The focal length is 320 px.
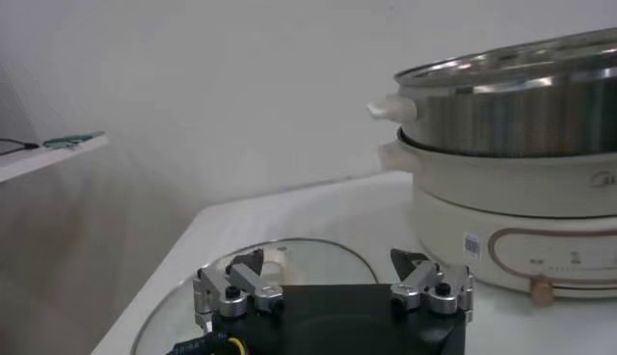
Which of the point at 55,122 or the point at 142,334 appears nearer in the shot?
the point at 142,334

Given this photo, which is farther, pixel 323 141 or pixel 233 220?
pixel 323 141

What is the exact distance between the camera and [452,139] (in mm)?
295

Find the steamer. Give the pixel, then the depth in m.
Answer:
(511, 125), 0.251 m

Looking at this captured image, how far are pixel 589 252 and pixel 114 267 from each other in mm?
915

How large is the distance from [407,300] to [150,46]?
67.2 cm

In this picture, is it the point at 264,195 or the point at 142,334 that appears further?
the point at 264,195

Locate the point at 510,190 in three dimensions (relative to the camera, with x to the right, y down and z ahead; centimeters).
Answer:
(17.3, 0.9, 27.3)

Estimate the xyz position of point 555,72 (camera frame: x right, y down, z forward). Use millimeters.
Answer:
(174, -77, 224)

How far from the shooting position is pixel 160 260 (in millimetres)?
782

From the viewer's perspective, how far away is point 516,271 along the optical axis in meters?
0.295

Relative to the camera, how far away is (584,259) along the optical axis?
0.873ft

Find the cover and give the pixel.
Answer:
(288, 265)

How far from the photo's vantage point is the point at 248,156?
69.4cm

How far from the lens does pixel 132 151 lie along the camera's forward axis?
690mm

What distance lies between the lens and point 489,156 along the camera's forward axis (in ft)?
0.892

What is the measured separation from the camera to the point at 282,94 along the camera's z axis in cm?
65.0

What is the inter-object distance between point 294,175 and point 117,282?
54.4cm

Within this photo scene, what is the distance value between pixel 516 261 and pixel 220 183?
23.00 inches
